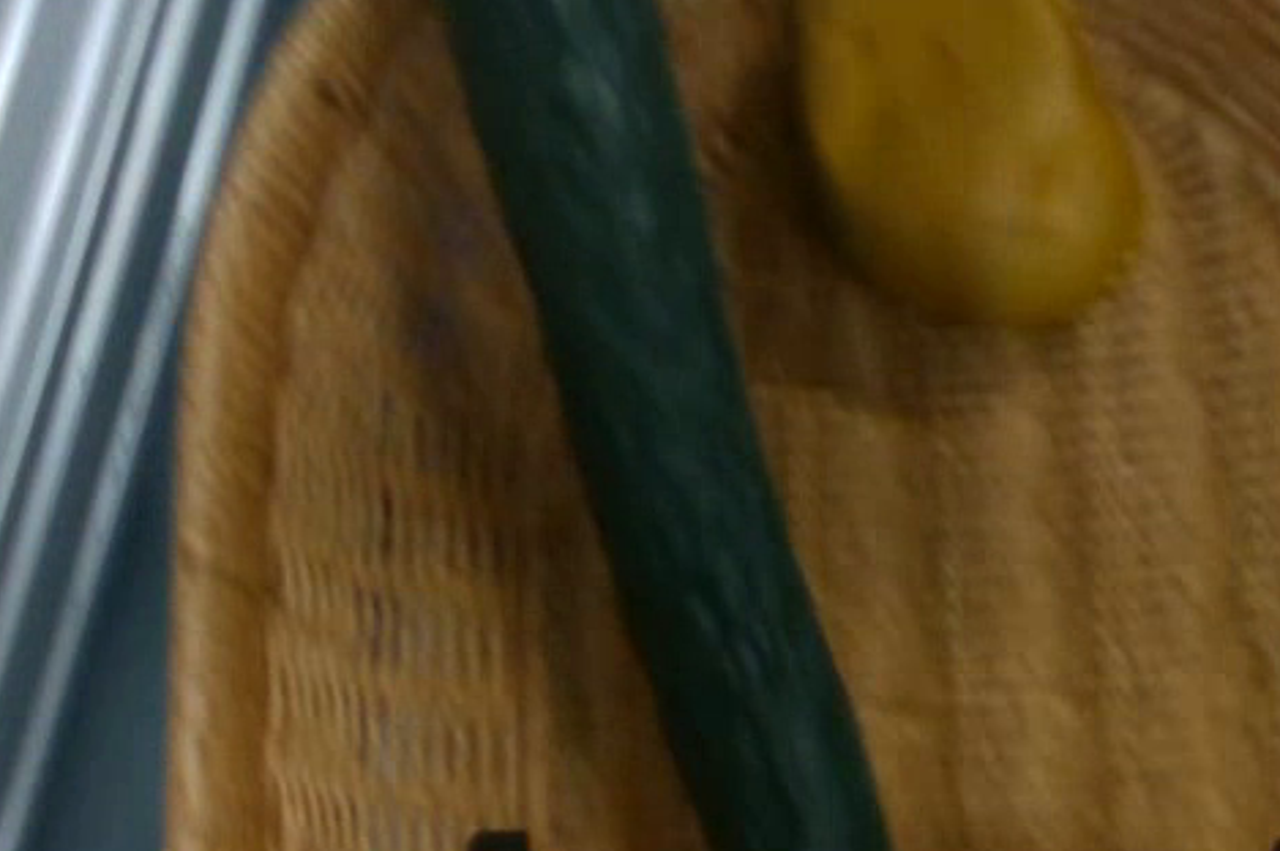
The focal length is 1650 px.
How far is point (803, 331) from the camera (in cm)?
34.5
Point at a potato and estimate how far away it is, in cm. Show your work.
Pixel: (964, 124)
Edge pixels: (809, 128), (1123, 128)
Size in the image = 1123 - 809 = 314 px
Physical size ≈ 5.6 cm
Depth = focal length * physical size / size in the image = 1650 * 5.6 / 314 = 29.4 cm
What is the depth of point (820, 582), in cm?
33.3
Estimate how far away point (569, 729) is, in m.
0.339
